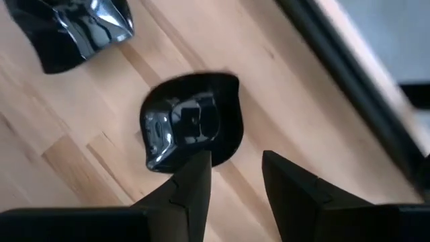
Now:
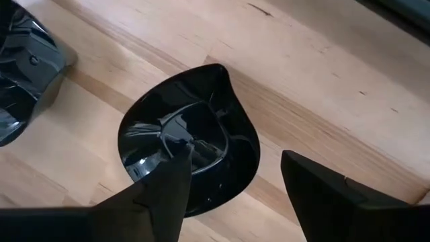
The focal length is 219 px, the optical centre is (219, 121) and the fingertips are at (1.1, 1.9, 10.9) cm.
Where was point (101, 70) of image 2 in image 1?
[144, 46]
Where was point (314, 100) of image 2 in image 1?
[285, 121]
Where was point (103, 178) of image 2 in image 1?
[107, 128]
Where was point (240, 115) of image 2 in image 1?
[236, 116]
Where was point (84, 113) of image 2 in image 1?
[115, 74]
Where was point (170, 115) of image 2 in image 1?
[185, 99]
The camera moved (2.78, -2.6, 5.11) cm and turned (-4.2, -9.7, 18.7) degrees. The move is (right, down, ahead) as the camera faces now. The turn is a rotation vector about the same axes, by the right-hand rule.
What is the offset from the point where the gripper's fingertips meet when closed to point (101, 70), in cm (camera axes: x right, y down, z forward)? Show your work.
Match in image 1: (144, 46)
Lens distortion: small
Without the rotation = (144, 46) rotated by (4.2, 9.7, -18.7) degrees = (160, 54)
Parallax in x = 160 - 101 = 59 px
Pixels from centre = 160 - 219 = -59 px
Depth = (focal length * move right - pixels from centre * move ahead) / parallax = (219 * 2.78 - (-59) * 5.11) / 59 = (608.82 - (-301.49)) / 59 = 910.31 / 59 = 15.4 cm
Right of the camera = (x - centre x) * depth / focal length = (101 - 219) * 15.4 / 219 = -8.3 cm
Down from the camera = (y - centre y) * depth / focal length = (70 - 121) * 15.4 / 219 = -3.6 cm
Offset = (right, down, depth) - fingertips = (-8.3, -3.6, 15.4) - (1.1, 1.9, 10.9) = (-9.4, -5.5, 4.5) cm
Would the fingertips close on that exact spot? no
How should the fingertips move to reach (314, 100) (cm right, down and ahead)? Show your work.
Match in image 1: (285, 121)
Lens distortion: small
Without the rotation = (285, 121) rotated by (4.2, 9.7, -18.7) degrees = (321, 76)
Parallax in y = 76 - 100 = -24 px
Pixels from centre = 76 - 121 = -45 px
Depth = (focal length * move down - pixels from centre * move ahead) / parallax = (219 * (-2.6) - (-45) * 5.11) / (-24) = (-569.4 - (-229.95)) / (-24) = -339.45 / (-24) = 14.1 cm
Right of the camera = (x - centre x) * depth / focal length = (314 - 219) * 14.1 / 219 = 6.1 cm
Down from the camera = (y - centre y) * depth / focal length = (100 - 121) * 14.1 / 219 = -1.4 cm
Offset = (right, down, depth) - fingertips = (6.1, -1.4, 14.1) - (1.1, 1.9, 10.9) = (5.0, -3.3, 3.2) cm
Would the fingertips close on that exact spot? no
